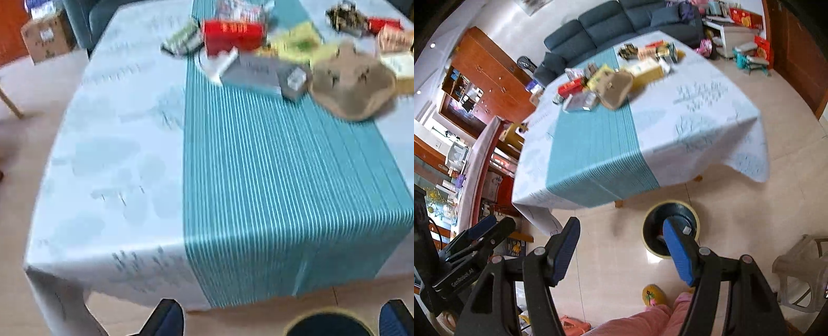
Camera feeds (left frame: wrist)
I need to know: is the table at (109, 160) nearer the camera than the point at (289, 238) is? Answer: No
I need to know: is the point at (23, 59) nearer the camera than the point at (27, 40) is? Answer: No
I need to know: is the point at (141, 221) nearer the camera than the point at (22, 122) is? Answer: Yes
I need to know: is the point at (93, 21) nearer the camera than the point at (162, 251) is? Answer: No
